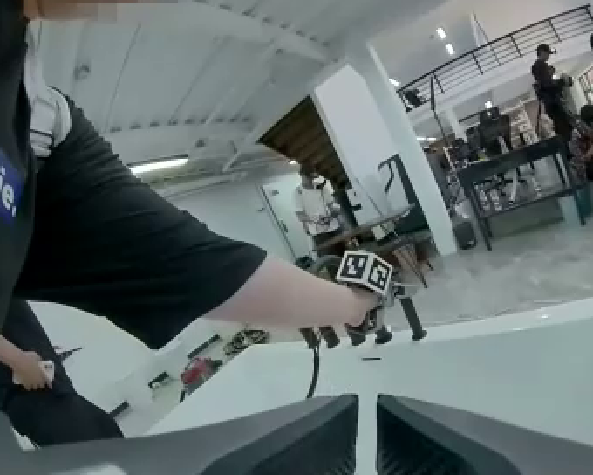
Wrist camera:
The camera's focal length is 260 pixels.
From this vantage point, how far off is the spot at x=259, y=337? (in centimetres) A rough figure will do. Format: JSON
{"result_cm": 318}
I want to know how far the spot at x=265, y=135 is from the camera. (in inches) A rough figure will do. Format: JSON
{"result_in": 175}
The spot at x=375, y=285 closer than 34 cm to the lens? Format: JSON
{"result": false}
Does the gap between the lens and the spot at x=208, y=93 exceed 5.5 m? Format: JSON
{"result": false}
